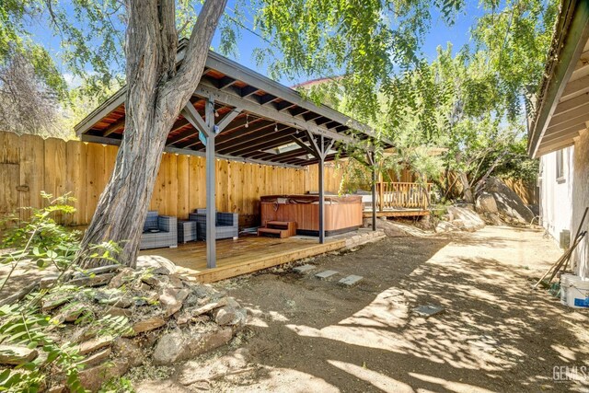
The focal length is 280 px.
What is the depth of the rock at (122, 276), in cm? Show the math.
Edge pixels: (110, 288), (132, 268)
True span ~ 28.1 cm
Span in the image = sqrt((132 - 110)**2 + (288 - 268)**2) = 30 px
Distance = focal length * true span / span in the image = 280 * 28.1 / 30 = 262.3 cm
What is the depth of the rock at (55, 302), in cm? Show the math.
Edge pixels: (41, 309), (72, 295)
True span ~ 26.9 cm
Span in the image = sqrt((72 - 41)**2 + (309 - 295)**2) = 34 px
Distance = focal length * true span / span in the image = 280 * 26.9 / 34 = 221.5 cm
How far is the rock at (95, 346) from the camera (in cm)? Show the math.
Edge pixels: (78, 351), (112, 337)
True span ~ 27.5 cm
Span in the image = sqrt((112 - 78)**2 + (351 - 337)**2) = 37 px
Distance = focal length * true span / span in the image = 280 * 27.5 / 37 = 208.1 cm
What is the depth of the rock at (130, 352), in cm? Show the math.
Edge pixels: (115, 340), (142, 363)
True span ~ 28.0 cm
Span in the image = sqrt((142 - 115)**2 + (363 - 340)**2) = 35 px
Distance = focal length * true span / span in the image = 280 * 28.0 / 35 = 224.0 cm
